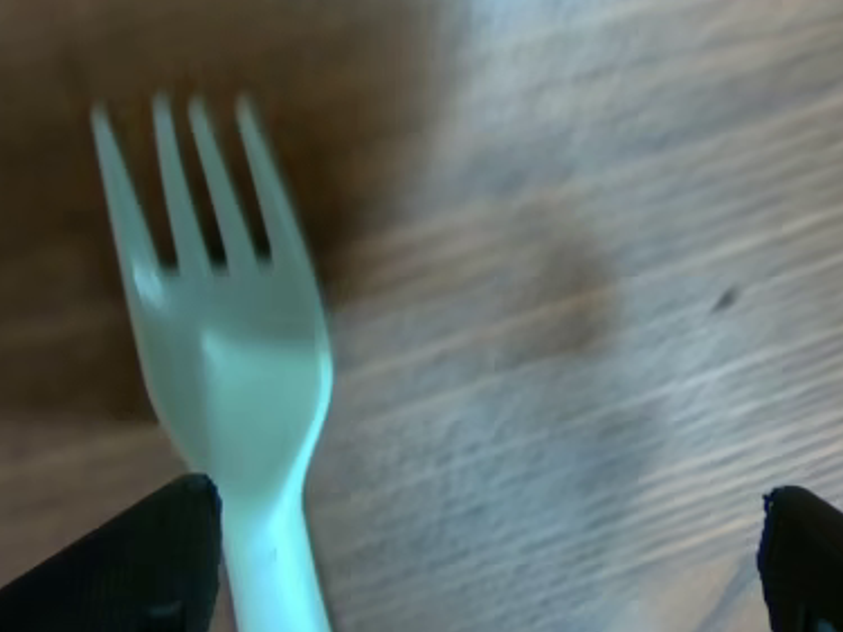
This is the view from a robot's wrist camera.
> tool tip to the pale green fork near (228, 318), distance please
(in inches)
1.7 inches
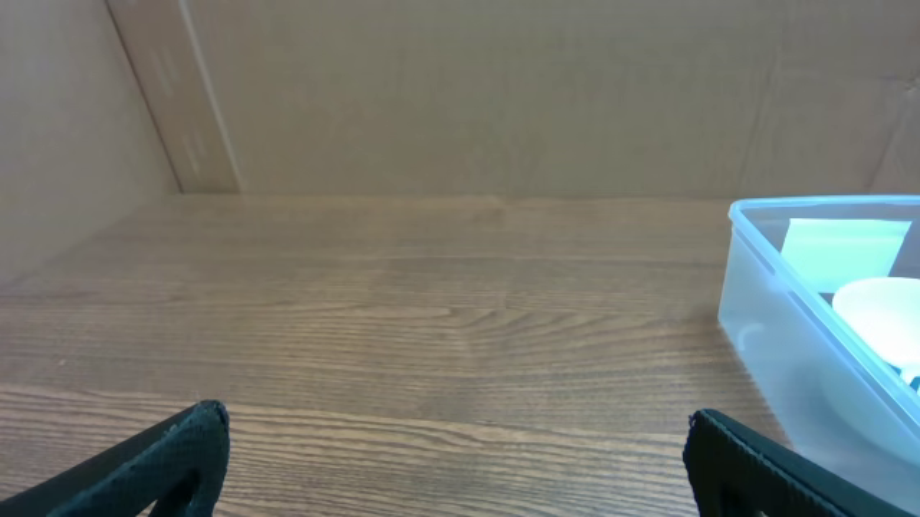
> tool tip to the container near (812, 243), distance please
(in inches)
14.1 inches
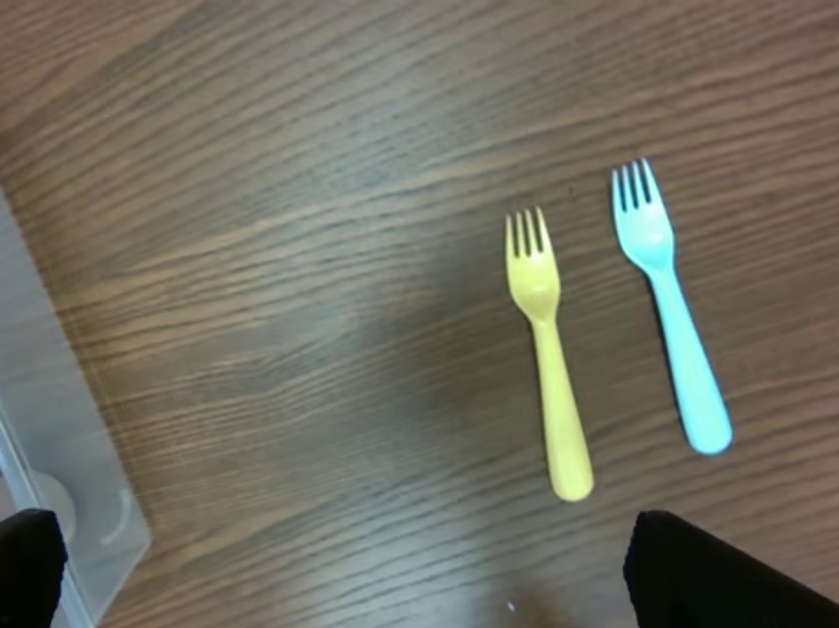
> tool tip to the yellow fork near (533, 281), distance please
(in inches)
9.7 inches
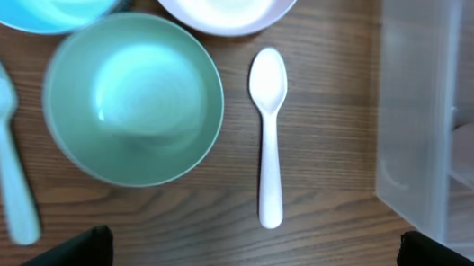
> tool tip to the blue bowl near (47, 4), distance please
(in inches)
10.0 inches
